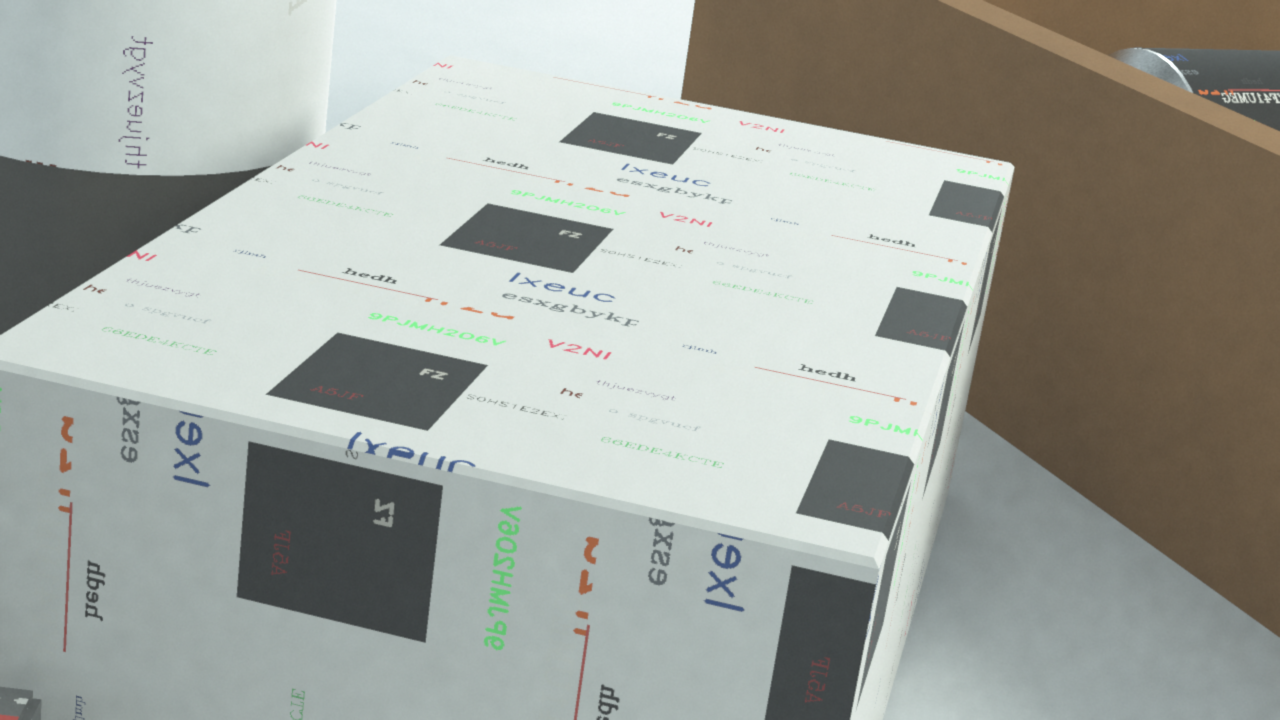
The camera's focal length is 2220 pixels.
[request] Answer this for the image: the surface at (338, 543) closer to the camera than the surface at (481, 130)? Yes or no?
[reply] Yes
[request] Taking 0.1 m as the threshold, is the surface at (581, 140) beyond it from the camera? Yes or no?
[reply] Yes
[request] Which is more close to camera, the surface at (337, 376) or the surface at (1253, 142)?
[reply] The surface at (337, 376) is closest.
[request] If you measured from the camera, would the surface at (113, 21) or the surface at (715, 256) be closer?
[reply] That's the surface at (715, 256).
[request] What's the straight distance from the surface at (481, 130) over to the surface at (338, 543) (metres)?
[reply] I'd say 0.129 m.
[request] Determine the distance from the surface at (337, 376) to the surface at (1253, 142). Give it in metres.
[reply] Somewhere around 0.182 m.
[request] Estimate the true distance between the surface at (715, 256) and the surface at (113, 21). Give it in metres.
[reply] Somewhere around 0.125 m.
